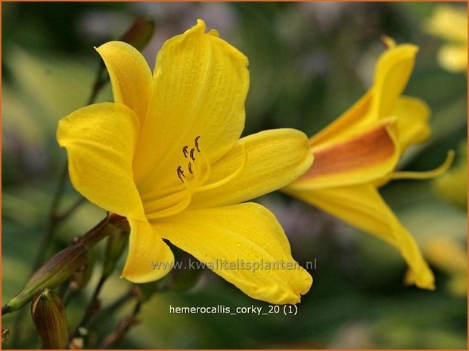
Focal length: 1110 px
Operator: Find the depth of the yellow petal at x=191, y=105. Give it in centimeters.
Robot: approx. 25.1 cm
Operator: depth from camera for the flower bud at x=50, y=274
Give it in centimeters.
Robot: approx. 23.4 cm
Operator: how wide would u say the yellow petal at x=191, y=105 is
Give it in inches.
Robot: approx. 0.9 in
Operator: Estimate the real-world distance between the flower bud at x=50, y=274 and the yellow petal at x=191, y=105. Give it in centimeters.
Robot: approx. 5.0 cm
